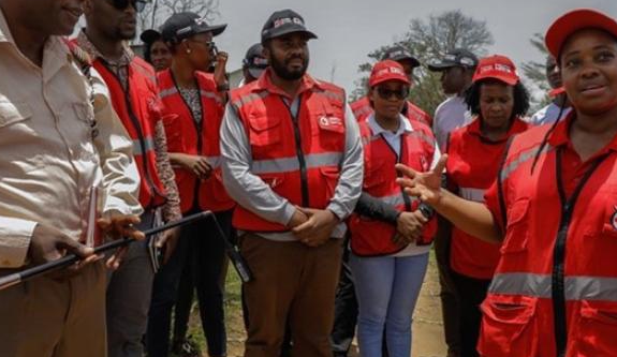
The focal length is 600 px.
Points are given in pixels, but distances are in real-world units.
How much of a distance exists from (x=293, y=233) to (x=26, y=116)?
71.9 inches

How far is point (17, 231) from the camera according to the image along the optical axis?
1928 mm

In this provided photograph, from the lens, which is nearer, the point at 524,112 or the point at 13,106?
the point at 13,106

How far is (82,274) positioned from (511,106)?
2.88 m

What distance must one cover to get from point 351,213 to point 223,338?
1.38 meters

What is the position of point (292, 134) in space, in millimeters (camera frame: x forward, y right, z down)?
(3720, -98, -272)

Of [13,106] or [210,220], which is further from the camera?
[210,220]

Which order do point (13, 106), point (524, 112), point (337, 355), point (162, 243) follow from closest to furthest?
point (13, 106), point (162, 243), point (524, 112), point (337, 355)

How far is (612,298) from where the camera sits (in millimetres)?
2024

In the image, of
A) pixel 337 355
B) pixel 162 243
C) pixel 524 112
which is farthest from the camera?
pixel 337 355

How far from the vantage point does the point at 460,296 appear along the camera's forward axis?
3888mm

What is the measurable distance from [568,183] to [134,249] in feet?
7.09

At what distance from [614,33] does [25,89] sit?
2.15m

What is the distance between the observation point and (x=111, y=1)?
3272 mm

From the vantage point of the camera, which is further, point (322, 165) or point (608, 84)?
point (322, 165)

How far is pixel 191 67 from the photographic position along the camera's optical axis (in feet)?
14.9

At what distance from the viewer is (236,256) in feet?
11.5

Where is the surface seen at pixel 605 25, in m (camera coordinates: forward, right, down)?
(2.18, 1.10, -0.57)

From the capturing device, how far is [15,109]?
2.05 m

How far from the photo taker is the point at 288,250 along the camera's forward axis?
3.65 meters

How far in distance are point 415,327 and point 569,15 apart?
14.1 feet

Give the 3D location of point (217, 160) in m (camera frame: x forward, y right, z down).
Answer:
(4.51, -0.68, -0.14)

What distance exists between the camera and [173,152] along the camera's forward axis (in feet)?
14.5
